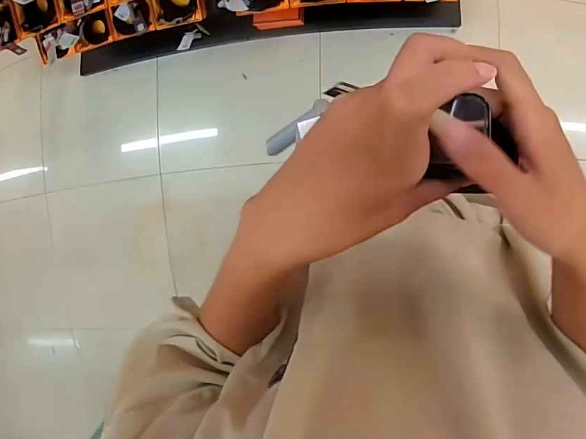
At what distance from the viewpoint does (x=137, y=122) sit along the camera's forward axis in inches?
63.30

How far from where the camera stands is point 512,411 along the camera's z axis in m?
0.23

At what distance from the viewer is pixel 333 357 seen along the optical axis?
11.24 inches

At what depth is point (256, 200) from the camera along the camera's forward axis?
260mm

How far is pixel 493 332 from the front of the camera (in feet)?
1.04

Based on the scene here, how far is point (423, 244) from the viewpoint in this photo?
424mm
